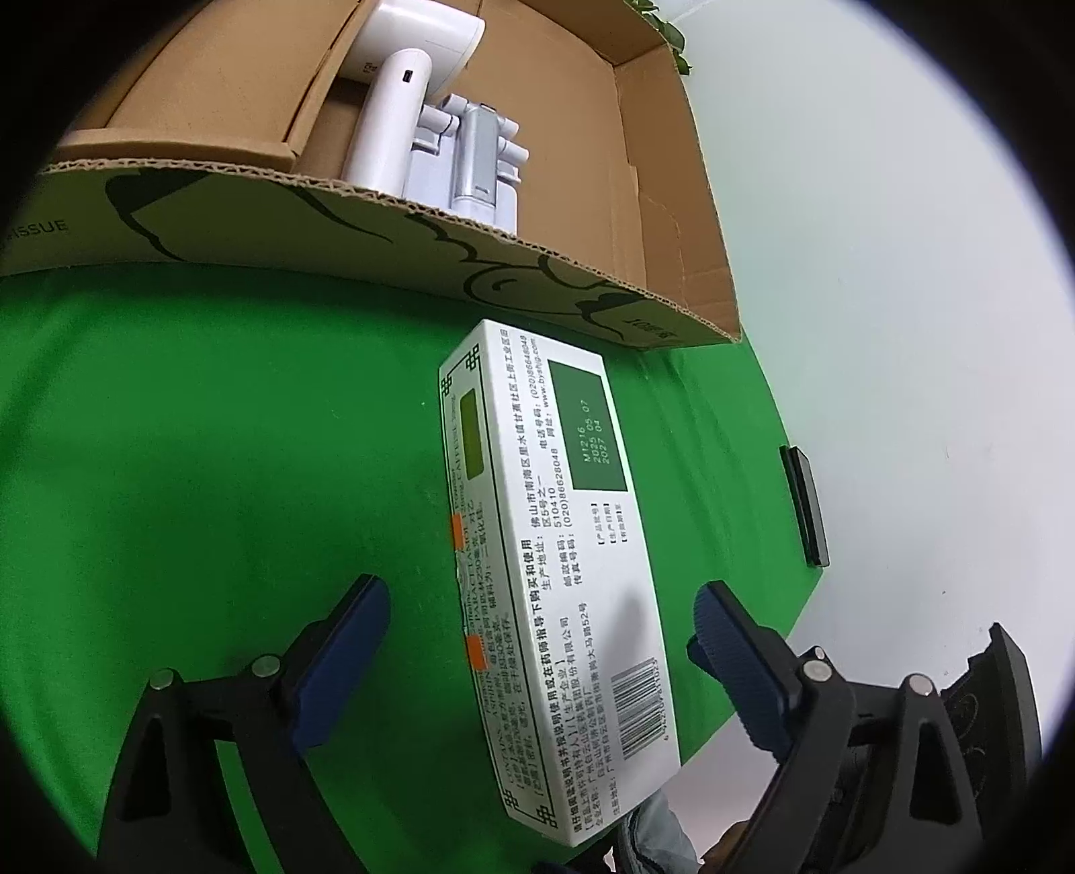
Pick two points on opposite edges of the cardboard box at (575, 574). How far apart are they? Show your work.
Physical size: about 6.9 cm
Edges: (460, 595), (647, 561)
Apparent size = sqrt((647 - 460)^2 + (595 - 561)^2) = 190 px
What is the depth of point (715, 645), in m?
0.091
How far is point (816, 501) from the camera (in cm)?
48.9
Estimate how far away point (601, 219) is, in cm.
25.2
